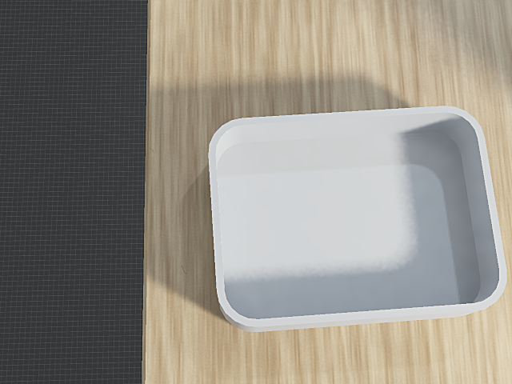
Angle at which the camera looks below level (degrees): 75
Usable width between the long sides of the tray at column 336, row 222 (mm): 98
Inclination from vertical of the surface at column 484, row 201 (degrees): 1
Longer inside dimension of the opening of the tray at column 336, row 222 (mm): 133
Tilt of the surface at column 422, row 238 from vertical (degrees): 90
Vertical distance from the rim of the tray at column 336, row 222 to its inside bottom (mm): 28
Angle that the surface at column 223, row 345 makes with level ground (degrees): 0
